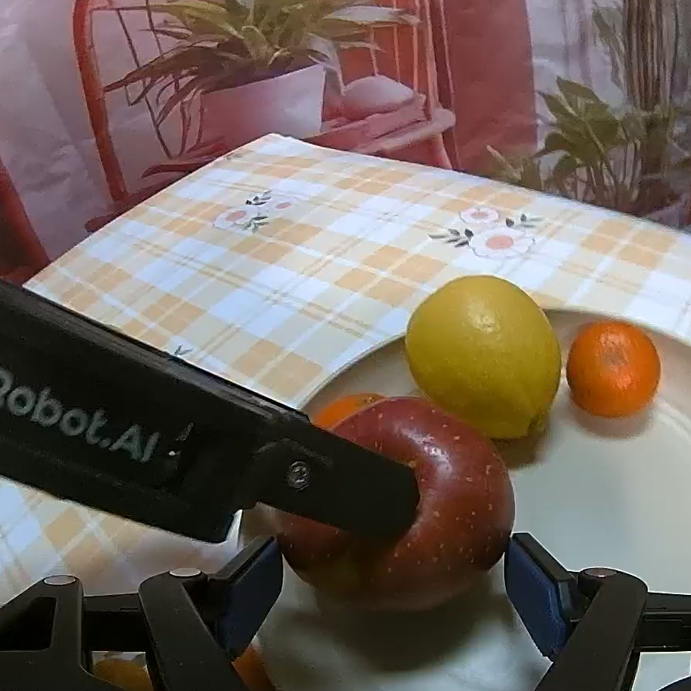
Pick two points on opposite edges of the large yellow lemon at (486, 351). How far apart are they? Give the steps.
Physical size: about 6.0 cm
Endpoints: (416, 309), (555, 393)
Size in the image = sqrt((555 - 416)^2 + (393 - 309)^2) = 162 px
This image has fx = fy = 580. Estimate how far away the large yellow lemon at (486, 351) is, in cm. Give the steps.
Distance = focal length * physical size / size in the image = 580 * 6.0 / 162 = 21.5 cm
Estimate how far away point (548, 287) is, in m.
0.297
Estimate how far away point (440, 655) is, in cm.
16.9
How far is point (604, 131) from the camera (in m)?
0.689
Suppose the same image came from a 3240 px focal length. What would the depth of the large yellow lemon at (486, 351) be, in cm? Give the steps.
Distance = focal length * physical size / size in the image = 3240 * 6.0 / 162 = 120.0 cm
